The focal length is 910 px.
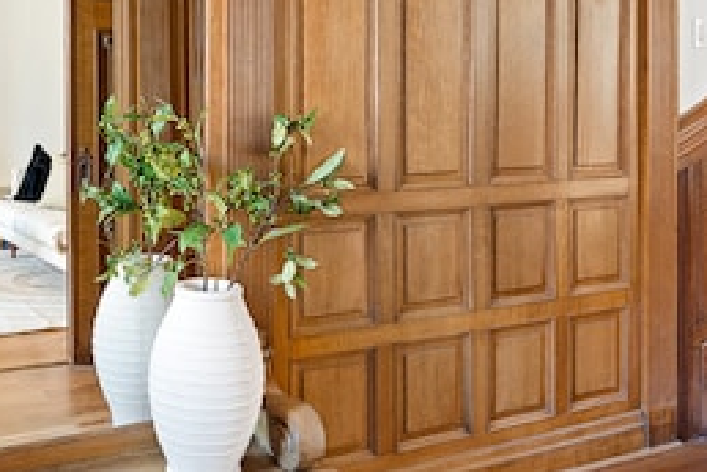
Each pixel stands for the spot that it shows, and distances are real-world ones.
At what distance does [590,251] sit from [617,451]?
28.6 inches

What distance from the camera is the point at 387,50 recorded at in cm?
277

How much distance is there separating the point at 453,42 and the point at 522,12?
32 cm

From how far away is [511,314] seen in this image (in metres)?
3.21

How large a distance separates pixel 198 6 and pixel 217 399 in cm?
106

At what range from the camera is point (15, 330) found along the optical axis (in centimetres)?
245

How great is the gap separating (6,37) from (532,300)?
1.95 metres

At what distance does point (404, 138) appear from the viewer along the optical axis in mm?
2857

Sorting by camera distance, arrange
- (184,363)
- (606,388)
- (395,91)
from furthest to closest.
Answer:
(606,388) > (395,91) > (184,363)

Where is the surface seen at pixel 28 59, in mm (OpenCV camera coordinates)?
(-876, -472, 2331)

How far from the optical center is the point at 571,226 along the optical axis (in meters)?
3.34

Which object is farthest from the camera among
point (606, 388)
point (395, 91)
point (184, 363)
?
point (606, 388)

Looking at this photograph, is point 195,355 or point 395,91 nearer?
point 195,355

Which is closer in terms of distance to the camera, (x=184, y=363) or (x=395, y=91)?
(x=184, y=363)

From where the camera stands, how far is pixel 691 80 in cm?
384

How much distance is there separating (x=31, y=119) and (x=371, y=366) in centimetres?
128

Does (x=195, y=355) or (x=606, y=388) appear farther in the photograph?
(x=606, y=388)

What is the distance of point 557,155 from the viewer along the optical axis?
3.26 m

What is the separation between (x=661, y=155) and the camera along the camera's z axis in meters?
3.57

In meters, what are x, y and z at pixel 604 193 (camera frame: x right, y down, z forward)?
(0.88, -0.17, 3.41)

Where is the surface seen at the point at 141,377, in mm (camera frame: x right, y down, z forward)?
(-581, 378, 2499)

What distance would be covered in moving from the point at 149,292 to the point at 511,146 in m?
1.33

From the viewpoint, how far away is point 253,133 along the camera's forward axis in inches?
98.9
